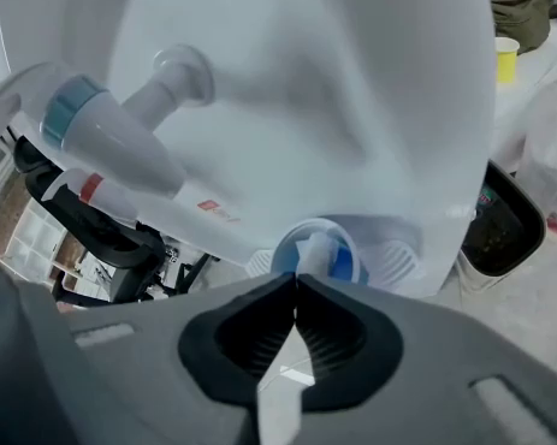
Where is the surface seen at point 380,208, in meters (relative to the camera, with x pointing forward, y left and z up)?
(0.114, -0.070, 0.008)

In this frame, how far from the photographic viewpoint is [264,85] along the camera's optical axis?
0.189 feet

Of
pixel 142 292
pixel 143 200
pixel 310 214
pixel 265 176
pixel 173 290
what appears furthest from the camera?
pixel 173 290

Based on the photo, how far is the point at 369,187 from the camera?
0.323 ft

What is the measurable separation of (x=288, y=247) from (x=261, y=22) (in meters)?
0.148

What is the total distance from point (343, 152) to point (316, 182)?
0.091 feet

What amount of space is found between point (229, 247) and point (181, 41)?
25.0cm

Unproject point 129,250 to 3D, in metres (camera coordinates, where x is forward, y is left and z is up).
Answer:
(0.733, 0.684, -0.157)

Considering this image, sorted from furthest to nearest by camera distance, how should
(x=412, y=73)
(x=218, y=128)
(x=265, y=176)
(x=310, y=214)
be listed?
(x=310, y=214) → (x=265, y=176) → (x=218, y=128) → (x=412, y=73)

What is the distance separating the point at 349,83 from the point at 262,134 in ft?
0.151

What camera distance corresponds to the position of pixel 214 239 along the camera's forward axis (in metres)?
0.253

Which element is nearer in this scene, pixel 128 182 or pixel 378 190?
pixel 128 182

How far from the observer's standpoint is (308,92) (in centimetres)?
5.7

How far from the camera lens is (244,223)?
197mm

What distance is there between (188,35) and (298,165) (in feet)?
0.259

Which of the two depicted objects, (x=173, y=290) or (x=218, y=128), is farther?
(x=173, y=290)

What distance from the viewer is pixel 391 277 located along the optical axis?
0.516 feet

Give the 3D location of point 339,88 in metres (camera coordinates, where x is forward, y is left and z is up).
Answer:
(0.054, -0.023, 0.049)

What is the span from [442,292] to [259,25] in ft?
2.168

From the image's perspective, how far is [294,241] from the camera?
156mm

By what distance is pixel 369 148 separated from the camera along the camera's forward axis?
76 mm

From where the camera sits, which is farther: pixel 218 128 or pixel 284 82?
pixel 218 128

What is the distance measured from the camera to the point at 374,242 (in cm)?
15.7
